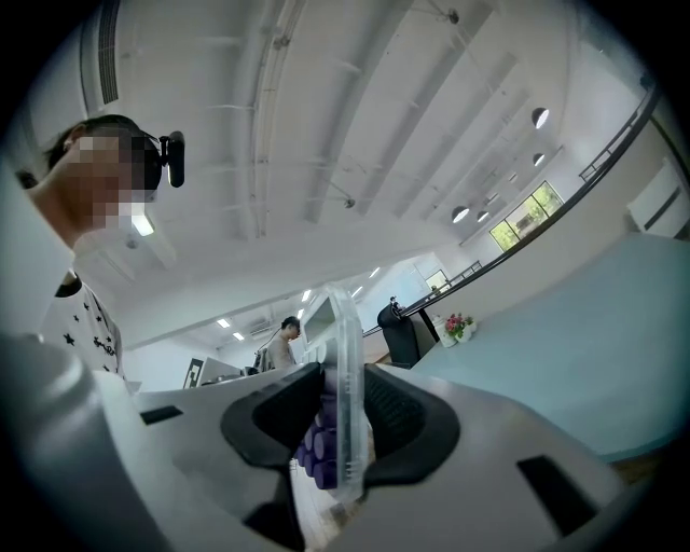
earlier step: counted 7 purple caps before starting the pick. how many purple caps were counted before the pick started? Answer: 7 purple caps were counted before the pick.
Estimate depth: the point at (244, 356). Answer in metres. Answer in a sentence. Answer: I'd say 5.32 metres.
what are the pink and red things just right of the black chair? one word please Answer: flowers
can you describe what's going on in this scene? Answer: a gripper is holding a clear plastic item with purple pieces next to it, in a bright room with a white ceiling. a person wearing a head-mounted device is on the left, and someone else is further back. there's a pale blue-green surface on the right with some flowers near it.
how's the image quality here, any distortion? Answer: it's a strongly curved fisheye view with dark corners, and one person's face is pixelated.
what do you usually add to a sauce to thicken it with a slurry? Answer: cornstarch mixed with cold water
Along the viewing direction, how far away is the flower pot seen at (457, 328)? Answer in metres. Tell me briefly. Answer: Close to 0.68 metres.
